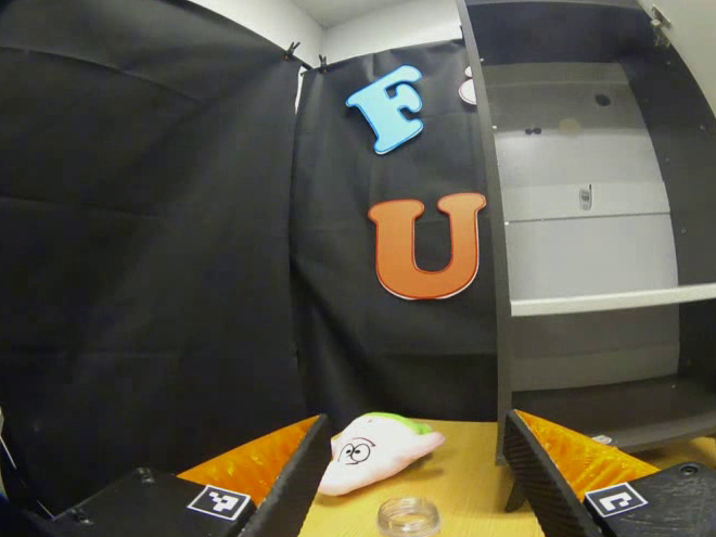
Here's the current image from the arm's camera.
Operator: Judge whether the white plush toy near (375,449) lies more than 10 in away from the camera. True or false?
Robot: true
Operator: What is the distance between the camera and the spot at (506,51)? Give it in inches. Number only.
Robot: 21.7
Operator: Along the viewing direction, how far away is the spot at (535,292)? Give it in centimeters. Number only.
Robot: 55.7
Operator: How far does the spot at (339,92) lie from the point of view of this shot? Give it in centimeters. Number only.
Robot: 107.6
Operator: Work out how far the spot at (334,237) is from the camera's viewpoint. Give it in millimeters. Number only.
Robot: 954
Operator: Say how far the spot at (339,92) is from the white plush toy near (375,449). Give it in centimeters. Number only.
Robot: 118.2
